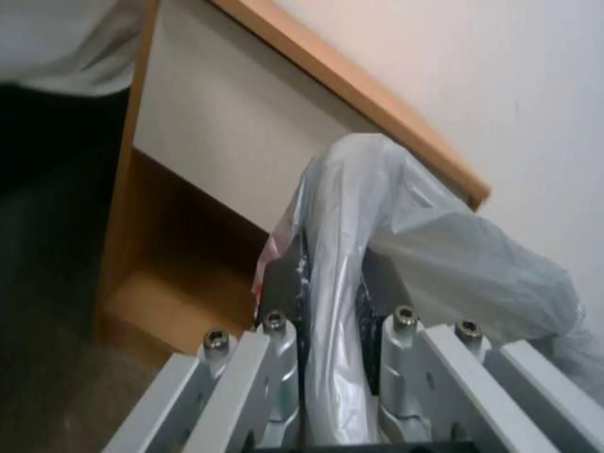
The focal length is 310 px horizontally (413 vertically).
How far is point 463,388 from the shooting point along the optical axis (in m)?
0.07

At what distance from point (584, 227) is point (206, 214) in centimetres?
88.2

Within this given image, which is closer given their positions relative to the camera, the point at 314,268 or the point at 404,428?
the point at 404,428

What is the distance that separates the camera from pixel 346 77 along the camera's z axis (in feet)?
1.05

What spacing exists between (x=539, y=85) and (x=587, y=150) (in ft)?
0.53

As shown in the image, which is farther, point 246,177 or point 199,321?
point 199,321

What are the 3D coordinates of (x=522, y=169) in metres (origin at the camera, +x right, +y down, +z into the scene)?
(0.485, -0.104, 0.666)

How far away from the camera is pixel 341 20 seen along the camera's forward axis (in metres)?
0.59

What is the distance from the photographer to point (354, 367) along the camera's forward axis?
0.332ft

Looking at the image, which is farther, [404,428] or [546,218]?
[546,218]

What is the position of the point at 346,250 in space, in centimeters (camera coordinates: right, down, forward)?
(1.7, 0.5, 11.6)

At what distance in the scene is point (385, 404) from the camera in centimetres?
9.8

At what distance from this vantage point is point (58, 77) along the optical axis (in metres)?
0.30

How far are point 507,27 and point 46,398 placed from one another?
873mm

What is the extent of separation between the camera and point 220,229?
701 millimetres

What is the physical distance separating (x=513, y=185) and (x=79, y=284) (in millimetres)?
882

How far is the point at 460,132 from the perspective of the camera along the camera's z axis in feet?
2.12
